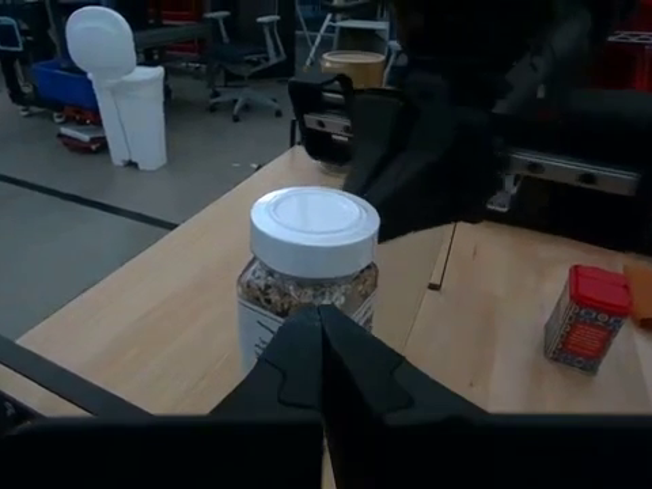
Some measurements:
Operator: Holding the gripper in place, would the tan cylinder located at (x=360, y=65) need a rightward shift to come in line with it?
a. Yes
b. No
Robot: b
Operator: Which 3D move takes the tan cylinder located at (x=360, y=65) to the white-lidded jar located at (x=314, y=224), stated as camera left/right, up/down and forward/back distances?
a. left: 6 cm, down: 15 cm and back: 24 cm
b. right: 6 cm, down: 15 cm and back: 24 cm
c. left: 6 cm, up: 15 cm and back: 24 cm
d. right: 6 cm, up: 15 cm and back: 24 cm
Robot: a
